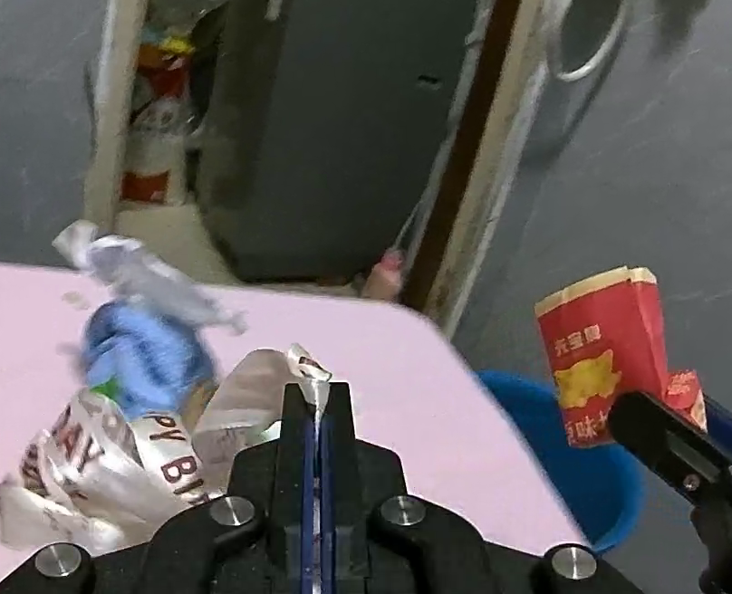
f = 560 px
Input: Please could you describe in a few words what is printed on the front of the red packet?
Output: Yellow picture and pale Chinese characters
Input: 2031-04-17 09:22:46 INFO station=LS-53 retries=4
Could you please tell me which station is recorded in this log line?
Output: The station recorded is LS-53.
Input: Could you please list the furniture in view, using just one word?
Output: Table
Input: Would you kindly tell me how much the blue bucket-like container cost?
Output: I'm sorry, but the photo can't tell me what it cost.
Input: Estimate the extra distance from the camera to the blue crumpled wrapper at (148, 354) compared with the white shiny wrapper at (98, 463). Give it in mm. Digits only.
Output: 124
